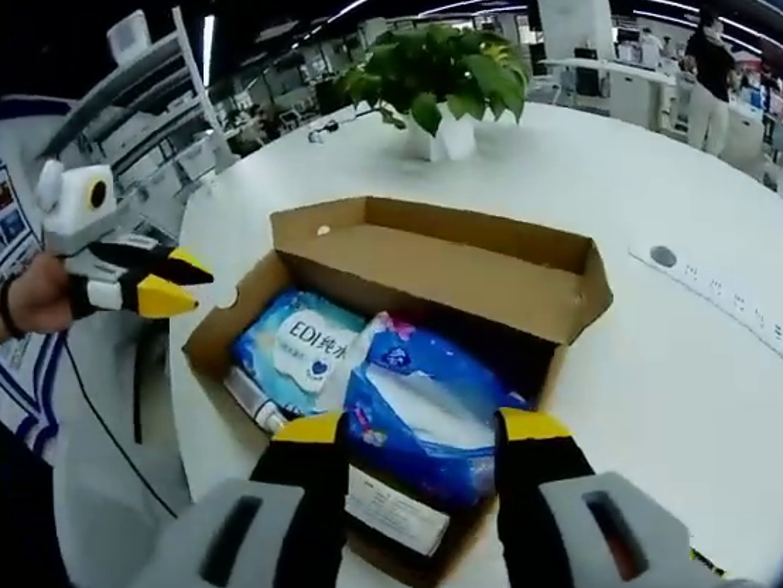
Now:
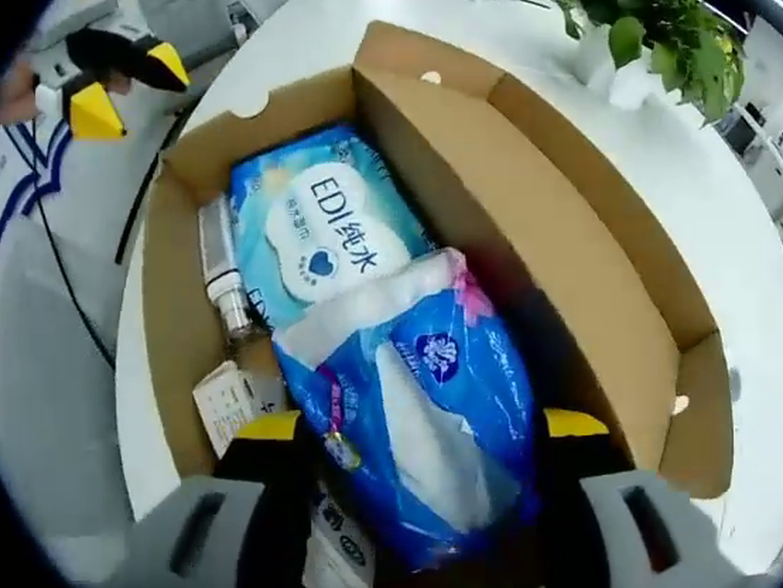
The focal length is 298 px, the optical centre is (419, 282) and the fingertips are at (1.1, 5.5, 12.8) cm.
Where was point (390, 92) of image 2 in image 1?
[304, 253]
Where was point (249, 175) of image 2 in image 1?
[248, 343]
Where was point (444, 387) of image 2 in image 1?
[407, 367]
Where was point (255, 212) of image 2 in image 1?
[264, 362]
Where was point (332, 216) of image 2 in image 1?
[312, 341]
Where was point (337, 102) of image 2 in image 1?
[277, 276]
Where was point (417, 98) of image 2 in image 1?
[321, 248]
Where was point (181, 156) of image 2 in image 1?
[197, 347]
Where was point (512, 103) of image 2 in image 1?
[384, 215]
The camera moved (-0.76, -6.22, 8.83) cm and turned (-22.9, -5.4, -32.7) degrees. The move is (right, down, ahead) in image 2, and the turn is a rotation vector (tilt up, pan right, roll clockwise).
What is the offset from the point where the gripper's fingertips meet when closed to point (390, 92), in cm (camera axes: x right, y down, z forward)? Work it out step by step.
Same point in image 1: (304, 253)
Lens distortion: too large to triangulate
Depth: about 15.0 cm
Right of the camera: about -1.7 cm
Down from the camera: about -11.3 cm
From the fingertips = (right, down, depth) - fingertips = (-1.7, -11.3, 15.0) - (1.1, 5.5, 12.8) = (-2.8, -16.8, 2.2) cm
Between the fingers? no
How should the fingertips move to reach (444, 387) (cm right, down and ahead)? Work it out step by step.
Same point in image 1: (407, 367)
Lens distortion: small
Without the rotation = (407, 367) rotated by (22.9, 5.4, 32.7) degrees = (424, 240)
Shift in y = 240 - 387 = -147 px
Pixels from centre = 240 - 282 = -42 px
Depth = (focal length * move down - pixels from centre * move ahead) / shift = (298 * (-6.22) - (-42) * 8.83) / (-147) = (-1853.56 - (-370.86)) / (-147) = -1482.7 / (-147) = 10.1 cm
Right of the camera: about 0.9 cm
Down from the camera: about 3.7 cm
From the fingertips = (right, down, depth) - fingertips = (0.9, 3.7, 10.1) - (1.1, 5.5, 12.8) = (-0.2, -1.8, -2.7) cm
Between the fingers? no
